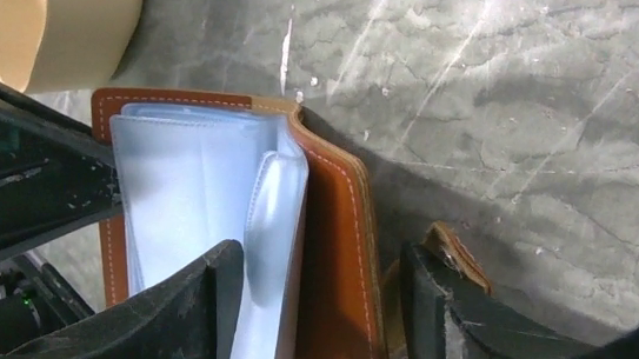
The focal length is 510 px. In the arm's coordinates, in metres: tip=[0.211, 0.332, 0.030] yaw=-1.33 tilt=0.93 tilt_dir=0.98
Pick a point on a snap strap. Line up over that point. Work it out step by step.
Snap strap: pixel (451, 246)
Going straight down, the gripper lands at: (321, 253)
Offset right in the picture ≈ 0.031 m
Offset up in the picture ≈ 0.005 m
Picture right, in the arm's axes = (cos(yaw), sin(yaw)) = (cos(-1.33), sin(-1.33)) = (0.238, -0.971)
Picture up, in the arm's axes = (-sin(yaw), cos(yaw)) = (0.971, 0.238)
Move = offset right · picture right + offset up · picture up = 0.031 · (0.238, -0.971) + 0.005 · (0.971, 0.238) = (0.012, -0.029) m
New position = tip + move = (0.211, 0.332) + (0.012, -0.029) = (0.223, 0.303) m
Length of the move = √(0.012² + (-0.029)²) = 0.031 m
Lined up to begin with (within 0.02 m)? 0.031 ≥ 0.02, so no
